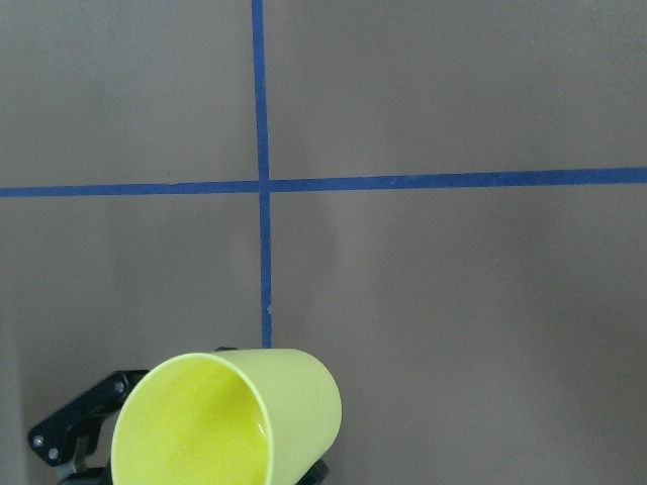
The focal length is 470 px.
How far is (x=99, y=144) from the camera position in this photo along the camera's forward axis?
17.88 inches

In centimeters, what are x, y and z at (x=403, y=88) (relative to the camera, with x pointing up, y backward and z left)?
(11.1, -34.0, -5.9)

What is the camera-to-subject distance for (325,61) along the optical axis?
1.185 feet

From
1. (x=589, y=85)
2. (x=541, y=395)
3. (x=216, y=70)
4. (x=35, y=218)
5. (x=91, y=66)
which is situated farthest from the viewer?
(x=35, y=218)

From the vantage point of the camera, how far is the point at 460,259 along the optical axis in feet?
1.10

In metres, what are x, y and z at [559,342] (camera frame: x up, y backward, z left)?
(-0.069, -0.316, -0.160)

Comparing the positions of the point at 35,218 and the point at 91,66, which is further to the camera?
the point at 35,218

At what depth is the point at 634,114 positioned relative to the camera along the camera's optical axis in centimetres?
28.9

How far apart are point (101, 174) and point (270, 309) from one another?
22.0 cm

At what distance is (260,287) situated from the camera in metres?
0.40

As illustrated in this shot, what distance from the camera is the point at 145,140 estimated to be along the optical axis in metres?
0.43

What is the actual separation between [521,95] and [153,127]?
311 mm

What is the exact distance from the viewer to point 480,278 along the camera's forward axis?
331mm

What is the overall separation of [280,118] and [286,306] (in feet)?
0.51

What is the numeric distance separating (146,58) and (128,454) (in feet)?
1.16

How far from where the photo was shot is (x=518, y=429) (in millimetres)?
330

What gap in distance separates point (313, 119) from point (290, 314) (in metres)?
0.16

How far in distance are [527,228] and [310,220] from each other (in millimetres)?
161

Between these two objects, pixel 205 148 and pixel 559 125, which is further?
pixel 205 148

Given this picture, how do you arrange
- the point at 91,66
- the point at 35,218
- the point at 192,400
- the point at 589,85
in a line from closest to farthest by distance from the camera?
the point at 192,400 < the point at 589,85 < the point at 91,66 < the point at 35,218

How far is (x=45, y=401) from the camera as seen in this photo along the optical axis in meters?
0.51

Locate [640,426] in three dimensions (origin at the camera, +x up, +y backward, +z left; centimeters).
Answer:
(-12.1, -30.1, -20.6)

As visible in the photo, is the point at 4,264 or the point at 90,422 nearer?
the point at 90,422
